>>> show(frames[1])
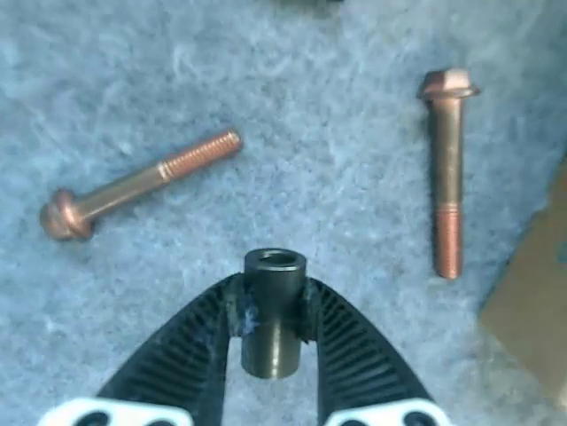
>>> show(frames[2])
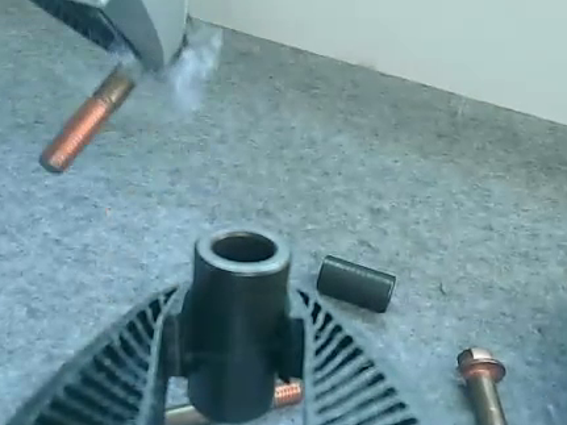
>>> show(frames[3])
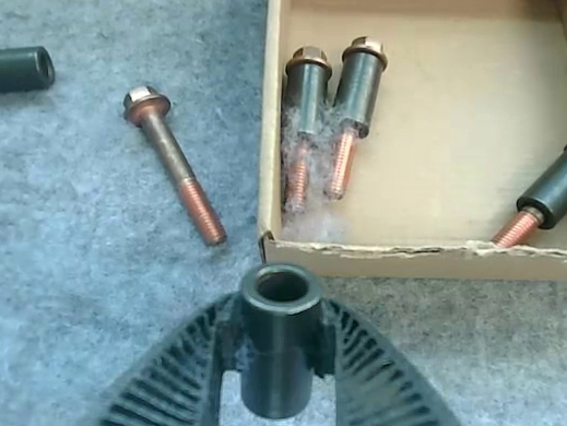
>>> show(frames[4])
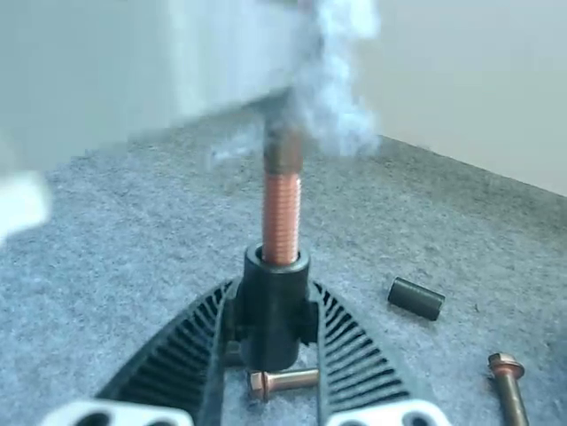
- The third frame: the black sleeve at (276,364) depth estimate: 11.4 cm
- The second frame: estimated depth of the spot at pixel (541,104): 44.1 cm
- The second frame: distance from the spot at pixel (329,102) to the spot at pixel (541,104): 15.6 cm
